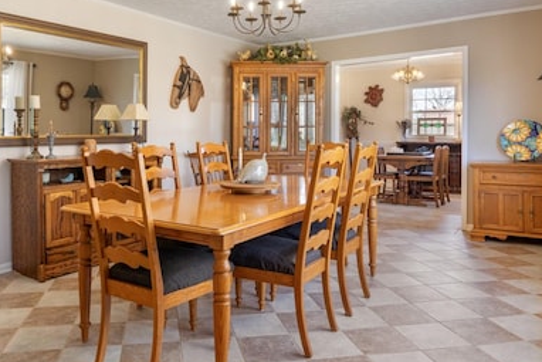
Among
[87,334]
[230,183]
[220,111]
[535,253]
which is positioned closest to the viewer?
[87,334]

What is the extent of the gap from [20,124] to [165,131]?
1675 mm

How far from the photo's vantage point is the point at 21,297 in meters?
3.00

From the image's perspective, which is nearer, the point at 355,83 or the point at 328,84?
the point at 328,84

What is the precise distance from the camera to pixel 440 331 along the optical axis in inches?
107

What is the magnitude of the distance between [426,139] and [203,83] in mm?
5297

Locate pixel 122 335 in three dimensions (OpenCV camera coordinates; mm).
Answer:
(-818, 838, 2512)

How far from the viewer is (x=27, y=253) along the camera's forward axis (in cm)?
338

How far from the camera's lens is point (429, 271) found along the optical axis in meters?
3.82

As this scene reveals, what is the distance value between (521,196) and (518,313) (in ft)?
6.73

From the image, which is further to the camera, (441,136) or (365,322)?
(441,136)

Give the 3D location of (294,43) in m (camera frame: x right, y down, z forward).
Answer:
(0.31, -1.87, 6.08)

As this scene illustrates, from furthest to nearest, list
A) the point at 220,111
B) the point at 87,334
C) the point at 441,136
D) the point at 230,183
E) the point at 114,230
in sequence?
the point at 441,136 > the point at 220,111 > the point at 230,183 > the point at 87,334 > the point at 114,230

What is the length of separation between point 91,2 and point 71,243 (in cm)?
218

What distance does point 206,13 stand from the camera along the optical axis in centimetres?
457

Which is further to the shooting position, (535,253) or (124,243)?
(535,253)

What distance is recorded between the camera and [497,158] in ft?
16.9

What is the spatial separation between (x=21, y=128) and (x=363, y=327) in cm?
293

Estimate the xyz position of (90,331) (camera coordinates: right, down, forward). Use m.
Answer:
(-1.01, 0.83, 2.52)

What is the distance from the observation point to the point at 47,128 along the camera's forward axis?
371 centimetres

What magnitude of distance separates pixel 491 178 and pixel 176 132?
3.32 m

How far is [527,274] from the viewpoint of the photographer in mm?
3828

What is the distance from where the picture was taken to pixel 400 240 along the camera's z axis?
4835mm
